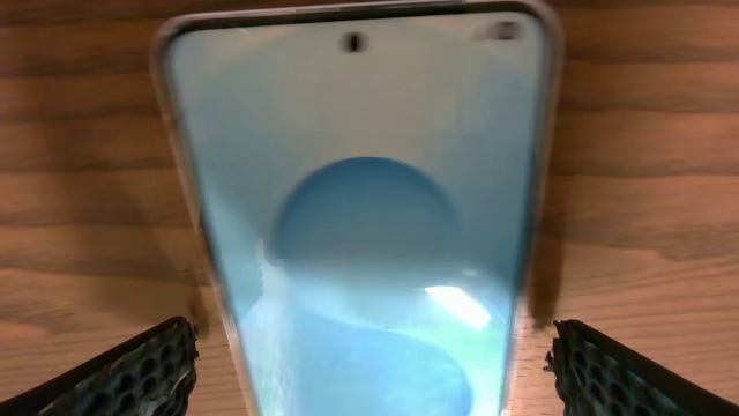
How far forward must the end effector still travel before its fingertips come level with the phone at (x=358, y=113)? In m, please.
0.006 m.

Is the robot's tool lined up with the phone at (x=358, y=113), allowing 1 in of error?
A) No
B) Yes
A)

